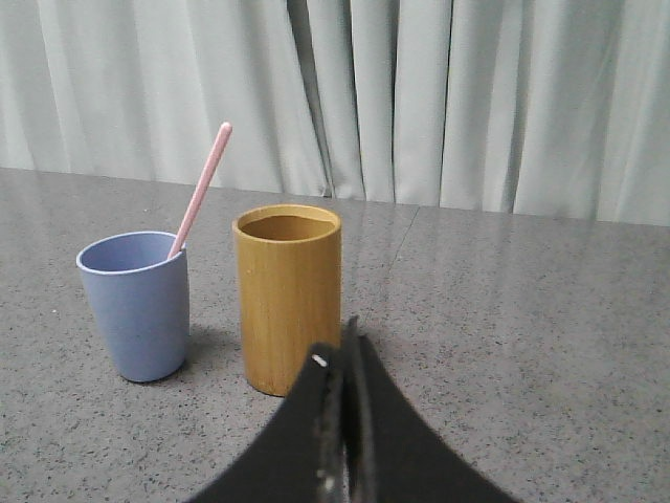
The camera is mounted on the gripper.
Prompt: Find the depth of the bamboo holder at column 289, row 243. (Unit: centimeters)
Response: The camera is 34.2 centimetres from the bamboo holder at column 289, row 243.

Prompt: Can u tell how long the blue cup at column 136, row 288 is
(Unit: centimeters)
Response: It's 12.1 centimetres long.

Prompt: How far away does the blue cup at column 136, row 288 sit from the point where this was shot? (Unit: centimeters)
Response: Close to 37.0 centimetres.

